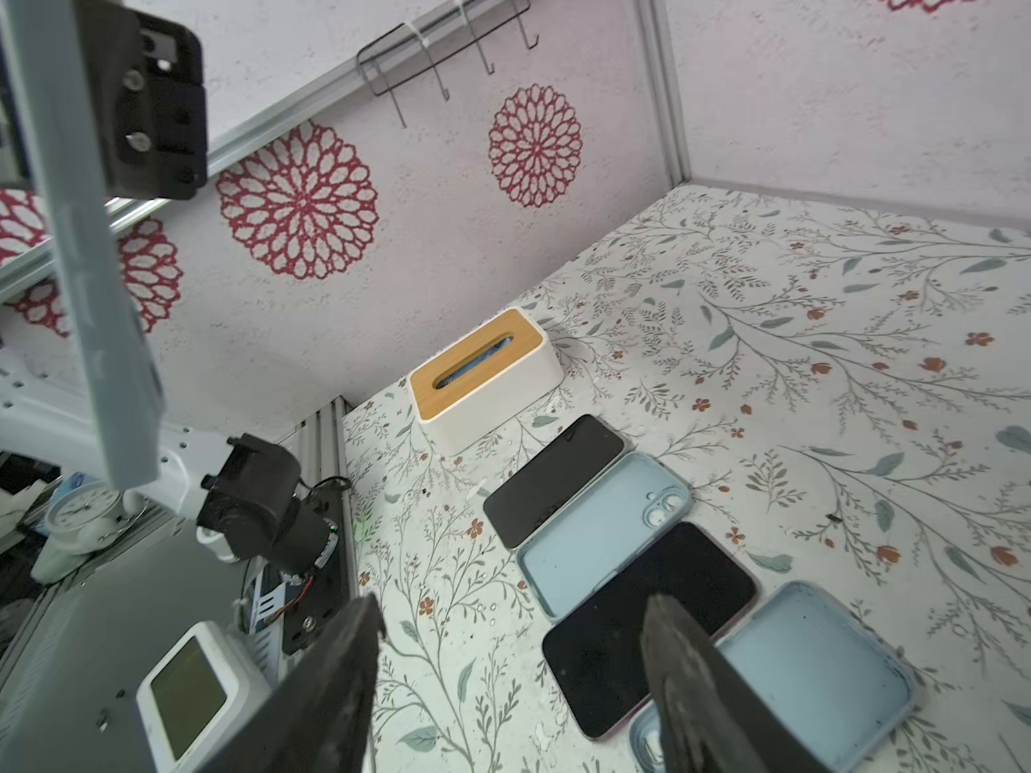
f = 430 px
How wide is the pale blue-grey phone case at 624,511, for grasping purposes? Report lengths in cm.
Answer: I'd say 7.1 cm.
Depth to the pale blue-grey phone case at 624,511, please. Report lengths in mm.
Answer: It's 377 mm away.
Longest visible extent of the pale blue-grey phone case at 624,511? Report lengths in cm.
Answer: Roughly 15.3 cm.
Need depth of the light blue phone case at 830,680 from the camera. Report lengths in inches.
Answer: Roughly 9.7 in.
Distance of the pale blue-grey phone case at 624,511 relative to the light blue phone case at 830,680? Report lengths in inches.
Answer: Best guess: 6.5 in.
